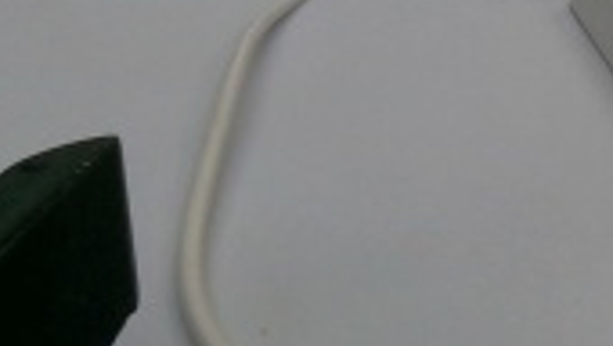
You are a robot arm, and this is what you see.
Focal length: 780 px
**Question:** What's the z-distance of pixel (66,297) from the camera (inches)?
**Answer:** approx. 3.3 in

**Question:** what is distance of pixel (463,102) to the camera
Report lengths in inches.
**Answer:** approx. 11.7 in

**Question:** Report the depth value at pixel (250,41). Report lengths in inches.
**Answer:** approx. 12.0 in

